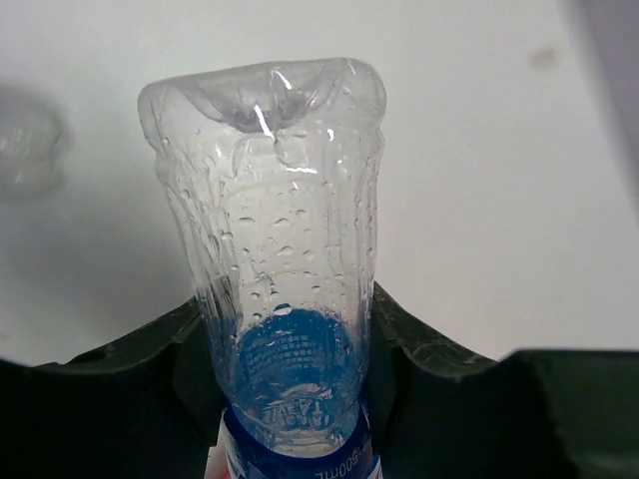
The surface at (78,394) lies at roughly 48 mm from the camera.
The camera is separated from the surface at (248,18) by 269 mm.
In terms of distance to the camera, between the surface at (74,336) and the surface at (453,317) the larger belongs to the surface at (453,317).
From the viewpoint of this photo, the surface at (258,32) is 273 mm away.
